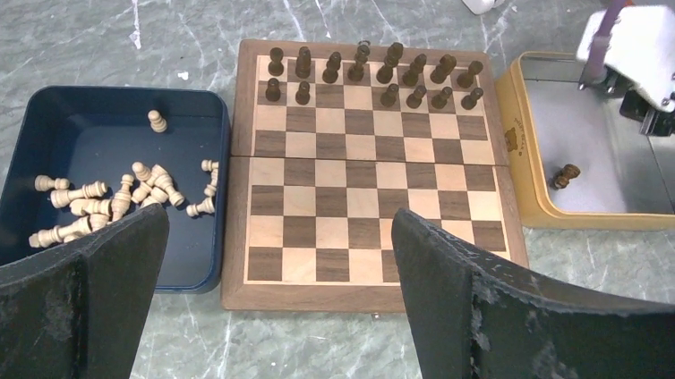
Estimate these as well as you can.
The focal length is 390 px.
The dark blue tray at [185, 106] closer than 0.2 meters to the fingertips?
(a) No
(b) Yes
a
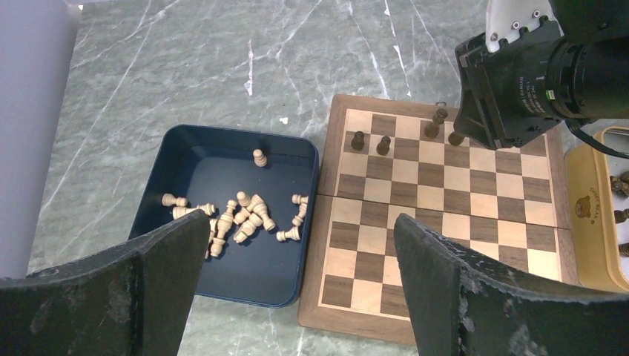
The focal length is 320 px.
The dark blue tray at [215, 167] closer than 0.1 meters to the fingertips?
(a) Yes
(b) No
b
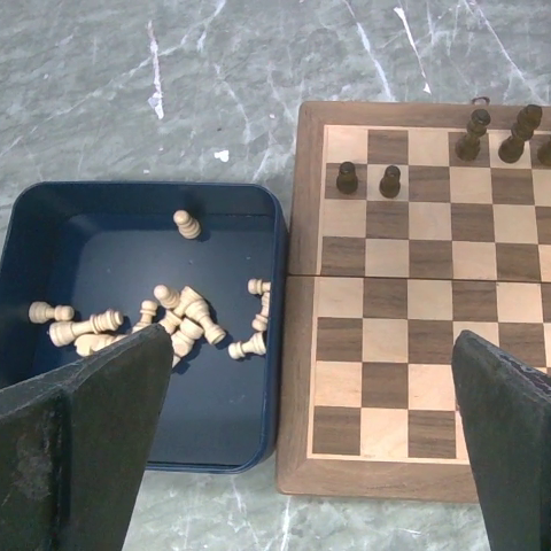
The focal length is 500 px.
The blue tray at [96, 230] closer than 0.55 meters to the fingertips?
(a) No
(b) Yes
b
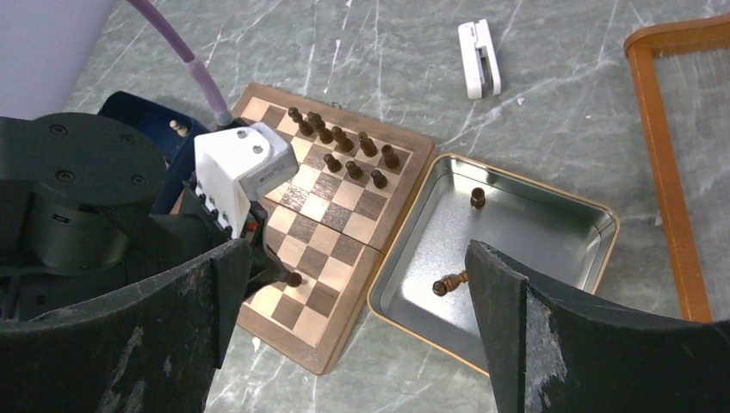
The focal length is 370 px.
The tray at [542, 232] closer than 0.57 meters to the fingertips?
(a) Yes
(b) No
a
